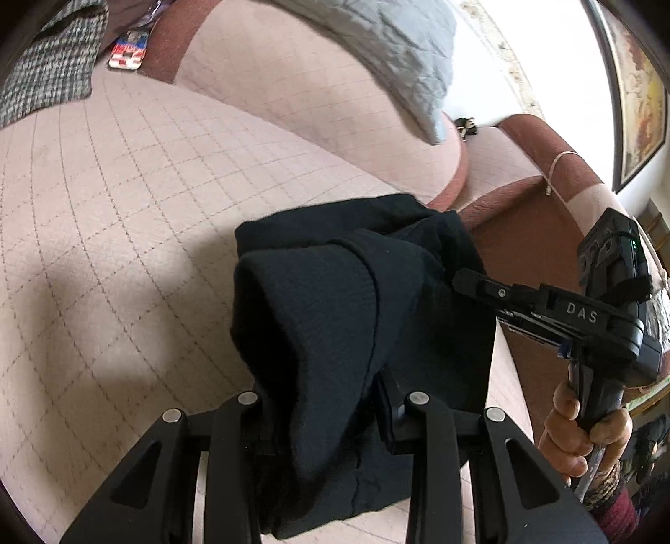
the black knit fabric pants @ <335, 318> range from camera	0.08 m
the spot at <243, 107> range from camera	0.33 m
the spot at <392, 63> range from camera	0.31 m
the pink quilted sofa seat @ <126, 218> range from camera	0.13 m
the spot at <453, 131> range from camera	0.52 m
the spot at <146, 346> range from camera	0.11 m
